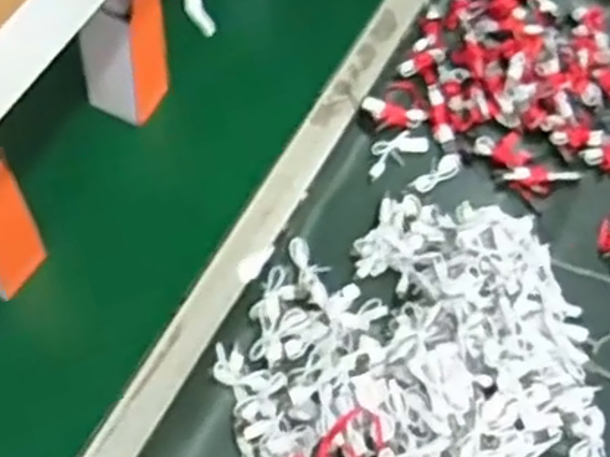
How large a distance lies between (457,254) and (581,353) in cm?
13.7

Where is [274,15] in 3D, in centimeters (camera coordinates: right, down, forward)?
(-4.2, -29.4, 115.4)

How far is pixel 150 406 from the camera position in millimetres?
759

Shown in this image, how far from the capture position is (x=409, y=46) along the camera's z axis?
95.7 cm

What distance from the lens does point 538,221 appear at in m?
0.882

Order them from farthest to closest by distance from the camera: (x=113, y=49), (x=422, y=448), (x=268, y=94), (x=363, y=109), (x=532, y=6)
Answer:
(x=268, y=94) → (x=532, y=6) → (x=363, y=109) → (x=113, y=49) → (x=422, y=448)

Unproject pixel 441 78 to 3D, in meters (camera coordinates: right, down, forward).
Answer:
(0.147, -0.164, 0.933)

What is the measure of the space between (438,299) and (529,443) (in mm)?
138

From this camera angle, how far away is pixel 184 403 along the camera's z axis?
76.5 cm

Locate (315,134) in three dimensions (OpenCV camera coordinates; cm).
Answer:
(1.0, -10.1, 91.0)

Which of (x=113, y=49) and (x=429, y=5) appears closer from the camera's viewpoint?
(x=113, y=49)

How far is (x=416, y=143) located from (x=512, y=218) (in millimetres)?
126

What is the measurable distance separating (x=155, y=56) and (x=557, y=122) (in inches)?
16.91

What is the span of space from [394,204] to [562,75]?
235 millimetres

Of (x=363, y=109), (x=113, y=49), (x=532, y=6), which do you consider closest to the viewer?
(x=113, y=49)

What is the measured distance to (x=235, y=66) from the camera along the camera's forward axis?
1121 millimetres

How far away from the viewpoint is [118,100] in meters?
0.862

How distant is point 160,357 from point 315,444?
0.156 meters

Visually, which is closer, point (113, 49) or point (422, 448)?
point (422, 448)

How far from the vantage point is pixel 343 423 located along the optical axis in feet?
2.413

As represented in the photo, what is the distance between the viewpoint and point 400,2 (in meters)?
0.992

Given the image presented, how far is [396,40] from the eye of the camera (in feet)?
3.167

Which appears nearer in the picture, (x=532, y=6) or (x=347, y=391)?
(x=347, y=391)
